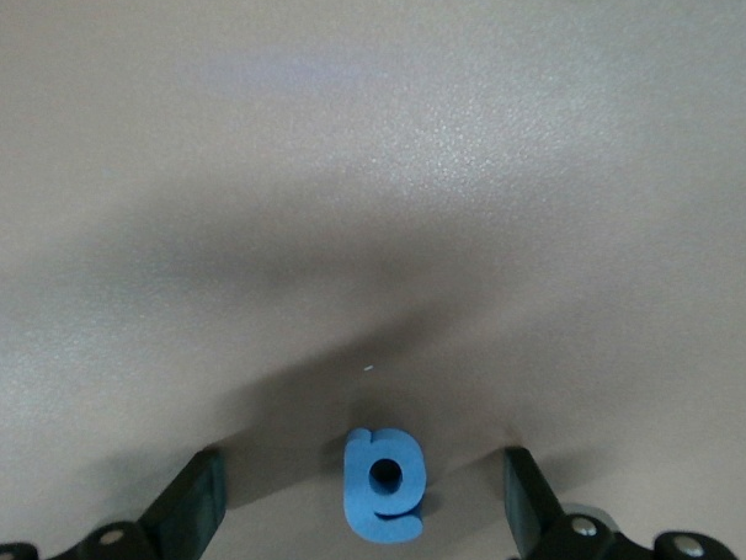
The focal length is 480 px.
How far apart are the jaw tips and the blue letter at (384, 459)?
24 mm
